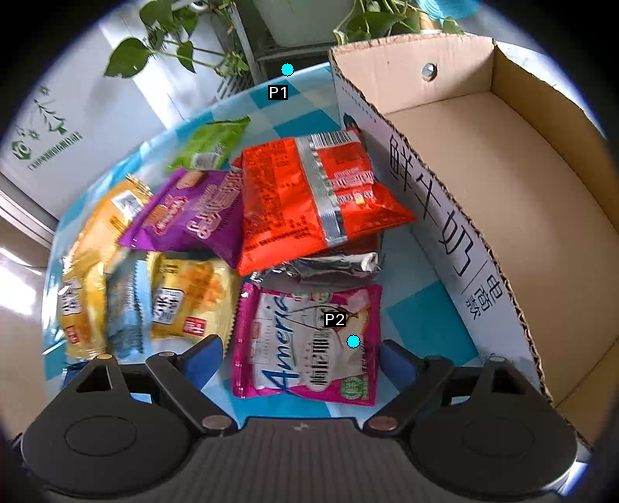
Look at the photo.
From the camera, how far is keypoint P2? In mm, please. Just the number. 152
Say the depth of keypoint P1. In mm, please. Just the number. 512
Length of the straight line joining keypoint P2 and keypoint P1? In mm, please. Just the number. 585
